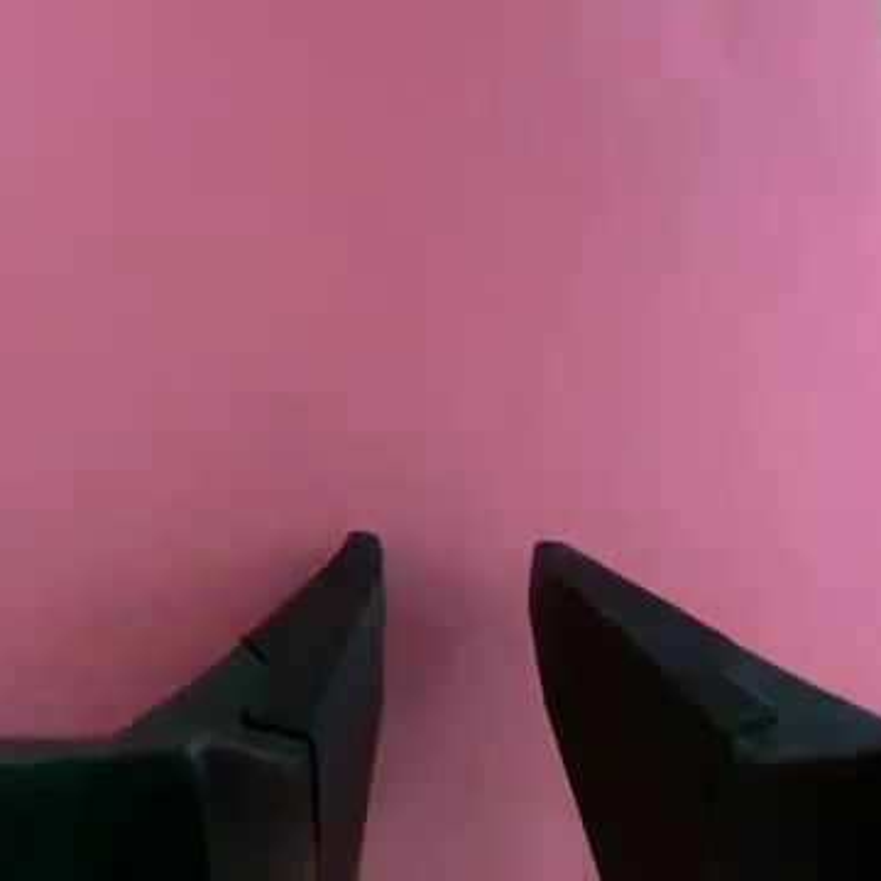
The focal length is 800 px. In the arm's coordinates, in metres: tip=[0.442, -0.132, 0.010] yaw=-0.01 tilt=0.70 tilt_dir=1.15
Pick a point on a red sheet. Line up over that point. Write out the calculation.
Red sheet: at (123, 292)
Spot straight below the gripper: (456, 588)
Gap right in the image: about -0.048 m
Gap up in the image: about 0.037 m
Image right, in the arm's axes = (cos(yaw), sin(yaw)) = (cos(-0.01), sin(-0.01)) = (1.000, -0.010)
Image up, in the arm's axes = (-sin(yaw), cos(yaw)) = (0.010, 1.000)
Move = gap right * image right + gap up * image up = -0.048 * (1.000, -0.010) + 0.037 * (0.010, 1.000) = (-0.048, 0.037) m
Target = tip + move = (0.442, -0.132) + (-0.048, 0.037) = (0.394, -0.095) m
Distance to move = sqrt((-0.048)^2 + 0.037^2) = 0.061 m
Lined up to begin with (within 0.02 m)? 0.061 >= 0.02, so no
